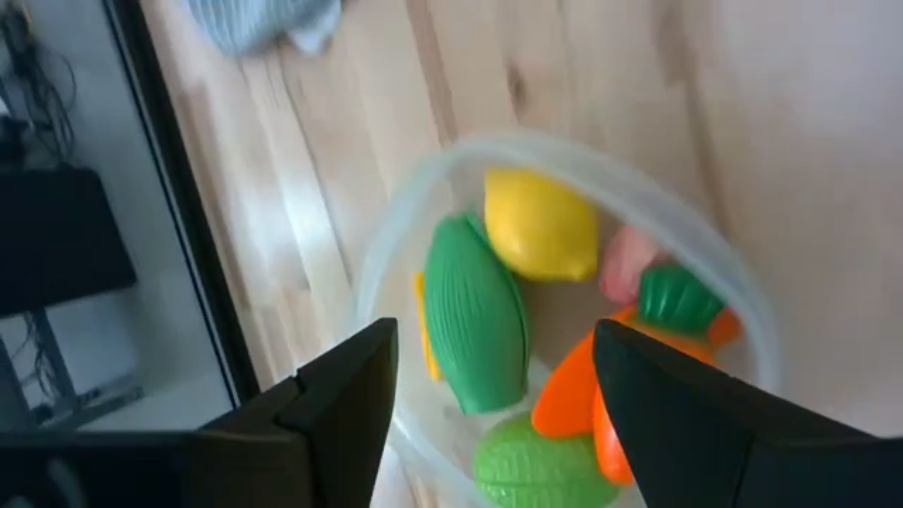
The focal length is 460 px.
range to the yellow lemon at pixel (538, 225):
194 millimeters.
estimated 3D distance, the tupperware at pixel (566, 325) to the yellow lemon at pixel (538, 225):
65 millimeters.
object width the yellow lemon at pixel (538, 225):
49 millimeters.
